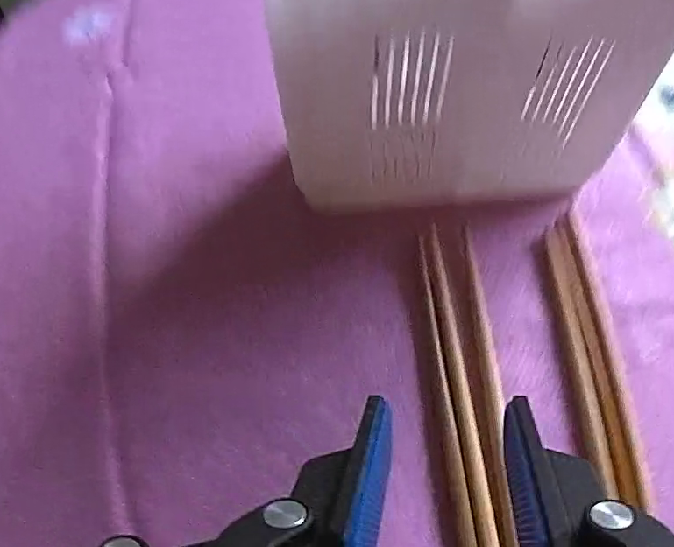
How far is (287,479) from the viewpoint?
0.19 meters

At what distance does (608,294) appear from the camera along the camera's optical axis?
214 millimetres

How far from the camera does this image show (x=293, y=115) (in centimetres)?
17.9

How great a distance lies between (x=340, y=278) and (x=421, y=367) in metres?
0.05

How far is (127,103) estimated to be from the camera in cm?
27.8

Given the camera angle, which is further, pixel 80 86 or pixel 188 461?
pixel 80 86

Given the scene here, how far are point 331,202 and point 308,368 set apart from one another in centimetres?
7.2

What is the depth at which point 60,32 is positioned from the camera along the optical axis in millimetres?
318

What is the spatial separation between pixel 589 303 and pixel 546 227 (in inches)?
1.60

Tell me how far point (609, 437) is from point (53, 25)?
1.389 feet

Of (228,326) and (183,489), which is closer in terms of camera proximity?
(183,489)

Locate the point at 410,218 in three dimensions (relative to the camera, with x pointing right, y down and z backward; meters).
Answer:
(0.032, -0.024, -0.235)

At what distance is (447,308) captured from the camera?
21.5 cm

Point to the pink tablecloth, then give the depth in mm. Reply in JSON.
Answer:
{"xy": [118, 278], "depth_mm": 230}

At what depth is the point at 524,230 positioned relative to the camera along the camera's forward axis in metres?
0.23

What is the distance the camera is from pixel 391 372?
0.20 meters

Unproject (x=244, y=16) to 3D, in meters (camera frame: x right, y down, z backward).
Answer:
(-0.063, -0.158, -0.305)

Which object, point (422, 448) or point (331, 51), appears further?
point (422, 448)
